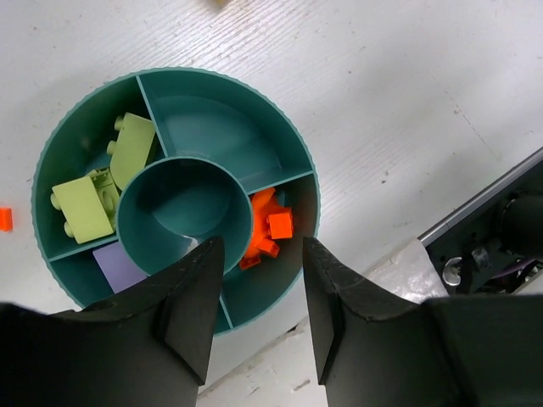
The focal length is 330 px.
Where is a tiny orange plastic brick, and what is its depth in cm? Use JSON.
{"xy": [6, 220], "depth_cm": 23.7}
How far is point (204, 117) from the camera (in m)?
0.239
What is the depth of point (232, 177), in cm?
15.4
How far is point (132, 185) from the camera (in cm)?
15.0
